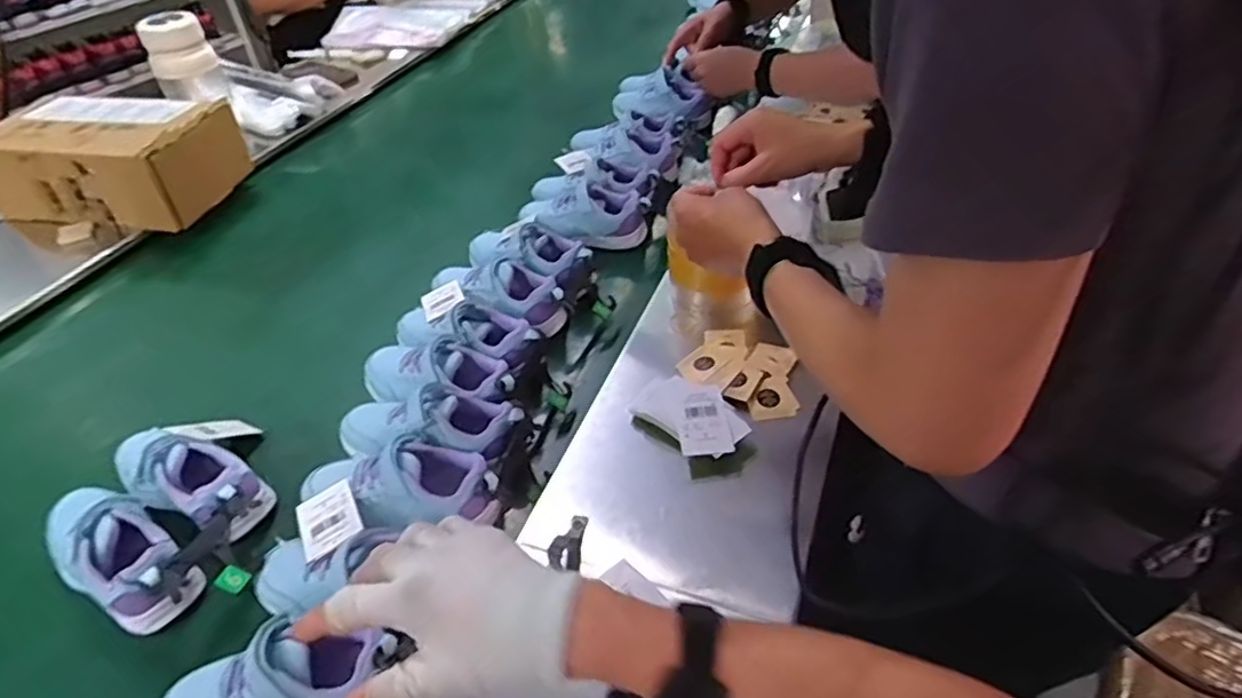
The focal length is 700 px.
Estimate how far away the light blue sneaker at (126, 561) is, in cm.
60.8
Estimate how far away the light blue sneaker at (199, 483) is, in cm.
66.3
